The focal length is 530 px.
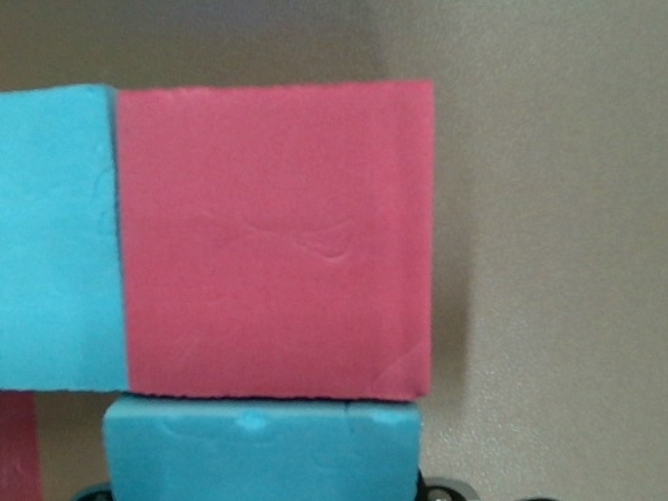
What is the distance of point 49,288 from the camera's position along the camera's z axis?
0.101 m

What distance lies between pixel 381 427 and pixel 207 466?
0.113 ft

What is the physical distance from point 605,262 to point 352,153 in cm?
10.1

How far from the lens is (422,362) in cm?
9.8

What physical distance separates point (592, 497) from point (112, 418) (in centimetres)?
14.5

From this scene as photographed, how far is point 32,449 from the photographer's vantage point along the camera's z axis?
166mm

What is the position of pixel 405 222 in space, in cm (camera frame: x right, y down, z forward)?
(1.3, -0.5, 9.5)

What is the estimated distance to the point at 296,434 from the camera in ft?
0.327

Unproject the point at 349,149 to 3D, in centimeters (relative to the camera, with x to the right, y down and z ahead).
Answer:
(0.3, -1.8, 9.5)

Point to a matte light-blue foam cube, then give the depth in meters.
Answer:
(260, 490), 0.103 meters

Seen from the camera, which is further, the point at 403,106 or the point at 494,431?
the point at 494,431

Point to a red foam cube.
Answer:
(274, 240)

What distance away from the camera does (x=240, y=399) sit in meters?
0.102

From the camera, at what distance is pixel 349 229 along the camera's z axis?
9.6cm

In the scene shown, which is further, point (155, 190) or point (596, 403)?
point (596, 403)

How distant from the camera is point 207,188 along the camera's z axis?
0.097 meters

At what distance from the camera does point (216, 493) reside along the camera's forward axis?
4.05 inches
